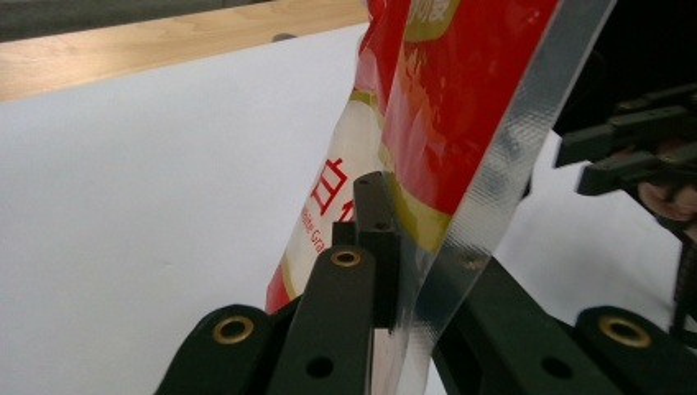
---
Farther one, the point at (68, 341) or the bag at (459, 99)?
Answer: point at (68, 341)
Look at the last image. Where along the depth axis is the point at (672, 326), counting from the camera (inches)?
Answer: 14.7
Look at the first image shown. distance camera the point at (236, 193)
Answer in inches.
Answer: 10.7
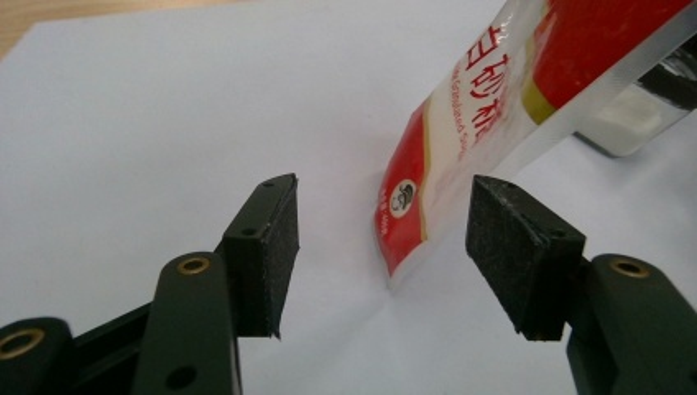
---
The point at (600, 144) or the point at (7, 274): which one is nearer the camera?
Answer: point at (7, 274)
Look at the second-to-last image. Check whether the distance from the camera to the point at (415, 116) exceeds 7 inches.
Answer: no
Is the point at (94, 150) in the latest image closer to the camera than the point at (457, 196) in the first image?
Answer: no
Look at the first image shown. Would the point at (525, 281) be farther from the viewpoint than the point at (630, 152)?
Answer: yes
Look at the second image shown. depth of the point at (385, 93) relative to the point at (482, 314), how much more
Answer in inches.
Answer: 3.4
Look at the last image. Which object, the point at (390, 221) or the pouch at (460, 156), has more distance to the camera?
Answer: point at (390, 221)
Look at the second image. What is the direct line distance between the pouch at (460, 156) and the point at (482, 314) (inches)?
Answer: 4.3
